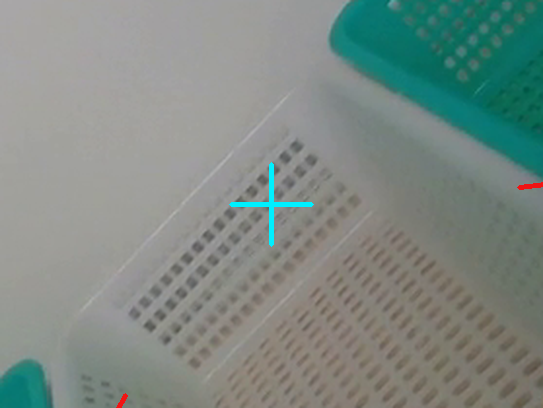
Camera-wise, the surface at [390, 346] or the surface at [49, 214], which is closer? the surface at [390, 346]
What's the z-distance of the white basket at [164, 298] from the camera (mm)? roughly 514 mm
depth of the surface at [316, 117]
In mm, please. roughly 491 mm
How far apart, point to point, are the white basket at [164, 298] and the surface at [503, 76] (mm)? roughly 271 mm
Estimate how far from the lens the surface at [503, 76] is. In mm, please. roughly 519 mm
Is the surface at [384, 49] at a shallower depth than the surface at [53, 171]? yes
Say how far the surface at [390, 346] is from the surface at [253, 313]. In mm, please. roughly 113 mm
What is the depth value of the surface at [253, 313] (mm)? roughly 527 mm
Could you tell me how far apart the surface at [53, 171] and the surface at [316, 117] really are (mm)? roughly 236 mm
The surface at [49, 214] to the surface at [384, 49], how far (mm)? roughly 306 mm
